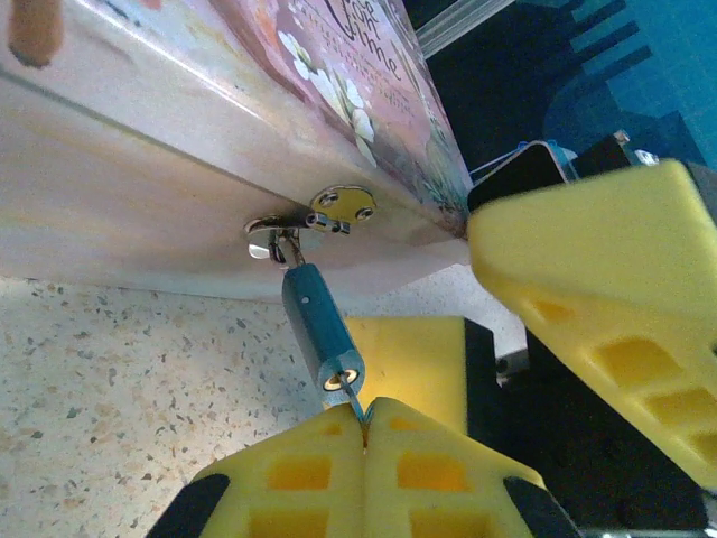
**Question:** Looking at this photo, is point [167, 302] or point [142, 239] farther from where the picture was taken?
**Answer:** point [167, 302]

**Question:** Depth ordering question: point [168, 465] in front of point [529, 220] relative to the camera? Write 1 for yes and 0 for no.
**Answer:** 0

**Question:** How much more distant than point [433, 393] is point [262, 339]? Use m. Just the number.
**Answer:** 0.049

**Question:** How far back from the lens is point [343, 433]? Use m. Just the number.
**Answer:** 0.077

